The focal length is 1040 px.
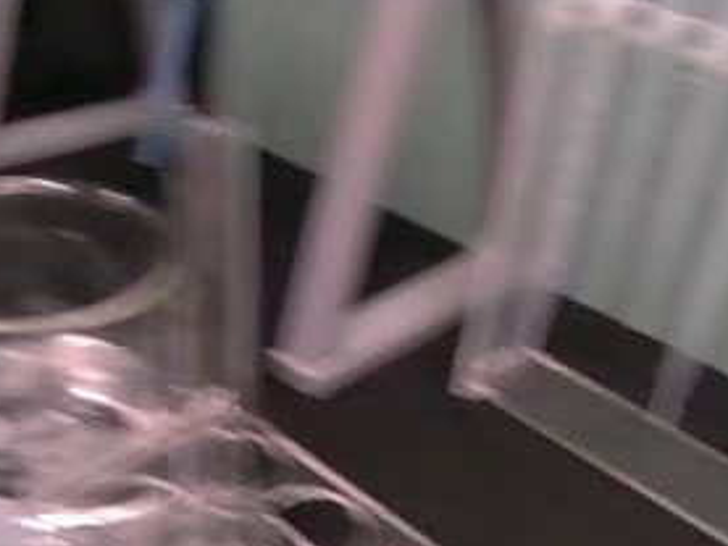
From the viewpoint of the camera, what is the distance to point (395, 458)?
0.425 meters

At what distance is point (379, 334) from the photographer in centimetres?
49.8

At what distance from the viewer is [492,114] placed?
1.655 ft

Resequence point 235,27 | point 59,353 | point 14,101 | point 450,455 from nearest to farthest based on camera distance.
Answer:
point 59,353
point 450,455
point 14,101
point 235,27

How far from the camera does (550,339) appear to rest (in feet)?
1.655

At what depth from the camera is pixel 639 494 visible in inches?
16.56

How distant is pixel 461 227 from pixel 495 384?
1.839ft

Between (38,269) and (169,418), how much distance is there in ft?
0.261

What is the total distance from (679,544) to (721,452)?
6.8 cm

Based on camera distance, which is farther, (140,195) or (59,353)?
(140,195)

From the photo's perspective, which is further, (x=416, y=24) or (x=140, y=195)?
(x=140, y=195)

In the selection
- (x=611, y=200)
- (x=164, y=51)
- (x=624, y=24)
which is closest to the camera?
(x=624, y=24)

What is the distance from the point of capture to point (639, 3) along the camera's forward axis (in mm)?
385

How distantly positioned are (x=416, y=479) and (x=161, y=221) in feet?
0.497

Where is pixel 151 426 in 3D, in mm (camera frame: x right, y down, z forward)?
(-66, 48, 320)

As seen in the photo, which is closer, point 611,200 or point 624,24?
point 624,24

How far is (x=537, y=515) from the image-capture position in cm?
40.5

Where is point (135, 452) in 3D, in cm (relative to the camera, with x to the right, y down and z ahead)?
(-7.1, 5.6, 31.9)

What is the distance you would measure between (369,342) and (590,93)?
0.522 ft

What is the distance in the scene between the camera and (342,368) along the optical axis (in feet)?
1.553

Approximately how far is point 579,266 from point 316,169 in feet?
1.005

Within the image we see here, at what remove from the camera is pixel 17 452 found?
0.305m

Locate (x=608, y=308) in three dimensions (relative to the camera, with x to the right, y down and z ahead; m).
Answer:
(0.222, 0.033, 0.947)
